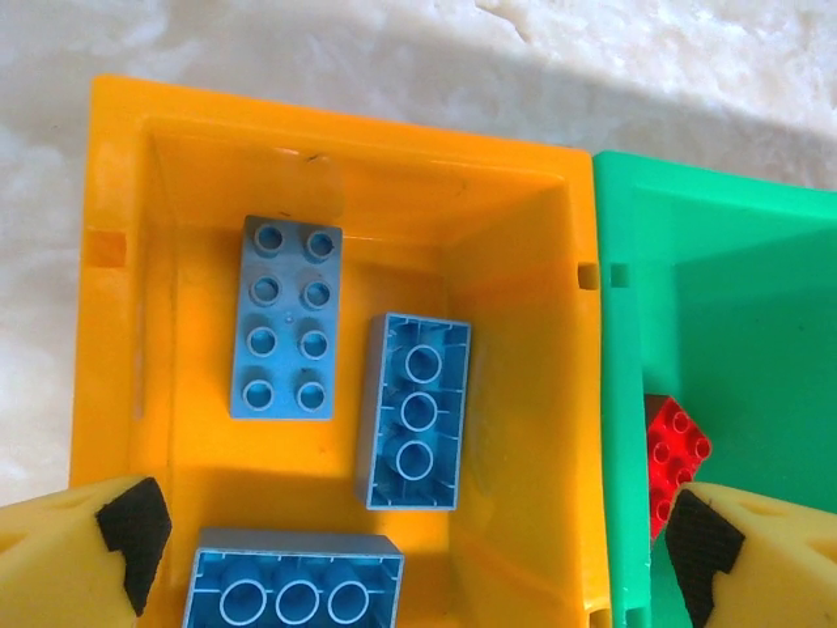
- Which way — left or right — should the gripper slide to avoid the green bin seen at (x=733, y=301)?
- Left.
- Up or down in the image: which way must the red lego seen at (x=672, y=450) move to reach the green bin seen at (x=733, y=301)?
- Up.
- To back the gripper away from the red lego seen at (x=672, y=450) along the image's horizontal axis, should it move left or right?
- Left.
- Moving 20 centimetres along the pointing direction, do the gripper's fingertips overshoot the red lego seen at (x=672, y=450)?
- Yes.
